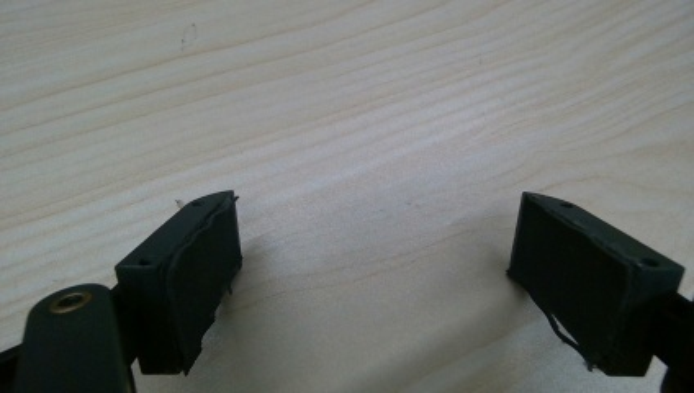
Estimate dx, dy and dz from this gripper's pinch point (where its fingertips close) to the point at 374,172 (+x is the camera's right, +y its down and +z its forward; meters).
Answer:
(-0.001, -0.015, 0.005)

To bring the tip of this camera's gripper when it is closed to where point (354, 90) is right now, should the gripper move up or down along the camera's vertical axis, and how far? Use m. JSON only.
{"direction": "up", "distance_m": 0.048}

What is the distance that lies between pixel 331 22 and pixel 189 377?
0.467 ft

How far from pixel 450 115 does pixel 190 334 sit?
0.109m

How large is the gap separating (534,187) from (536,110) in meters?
0.034

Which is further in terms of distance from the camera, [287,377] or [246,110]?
[246,110]

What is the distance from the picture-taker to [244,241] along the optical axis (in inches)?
4.20

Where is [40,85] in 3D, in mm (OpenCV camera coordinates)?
(-118, -42, 135)

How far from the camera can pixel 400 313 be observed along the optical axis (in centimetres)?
9.7

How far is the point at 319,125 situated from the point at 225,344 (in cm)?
7.7

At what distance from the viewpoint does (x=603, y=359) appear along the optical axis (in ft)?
0.216

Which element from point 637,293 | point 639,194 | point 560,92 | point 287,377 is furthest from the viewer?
point 560,92

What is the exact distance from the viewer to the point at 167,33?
15.0 cm

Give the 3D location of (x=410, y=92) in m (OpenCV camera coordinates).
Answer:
(0.024, -0.040, 0.135)

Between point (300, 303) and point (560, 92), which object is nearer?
point (300, 303)

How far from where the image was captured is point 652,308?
6.1 centimetres

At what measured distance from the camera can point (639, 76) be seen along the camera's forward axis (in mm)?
141

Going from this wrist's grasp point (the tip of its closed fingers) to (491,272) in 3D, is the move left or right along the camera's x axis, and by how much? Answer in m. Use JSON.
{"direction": "right", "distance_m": 0.032}

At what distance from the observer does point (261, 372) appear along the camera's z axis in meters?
0.090

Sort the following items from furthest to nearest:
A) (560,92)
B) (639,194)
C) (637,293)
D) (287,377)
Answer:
(560,92), (639,194), (287,377), (637,293)

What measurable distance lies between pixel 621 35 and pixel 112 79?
0.212 meters

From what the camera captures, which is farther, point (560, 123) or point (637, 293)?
point (560, 123)

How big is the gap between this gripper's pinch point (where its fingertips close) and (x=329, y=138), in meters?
0.034

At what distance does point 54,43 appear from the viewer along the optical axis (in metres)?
0.147

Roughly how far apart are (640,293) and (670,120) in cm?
10.8

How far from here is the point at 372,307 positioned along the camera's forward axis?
98mm

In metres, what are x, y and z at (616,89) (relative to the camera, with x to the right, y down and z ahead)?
(0.105, -0.042, 0.137)
